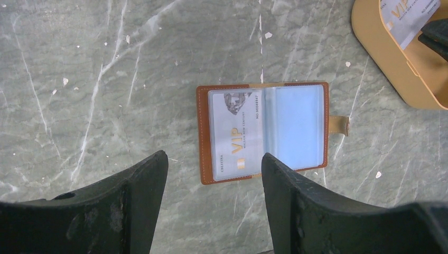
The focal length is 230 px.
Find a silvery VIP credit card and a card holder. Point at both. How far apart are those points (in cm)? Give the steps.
Silvery VIP credit card: pixel (235, 104), depth ≈ 23.8 cm
Card holder: pixel (260, 118), depth ≈ 24.7 cm
Gap across the image ≈ 3.1 cm
Depth gap = 24.7 − 23.8 = 0.9 cm
Distance = √(gap across the image² + depth gap²) = √(3.1² + 0.9²) = 3.2 cm
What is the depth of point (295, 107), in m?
0.26
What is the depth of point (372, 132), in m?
0.30
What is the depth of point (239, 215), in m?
0.26
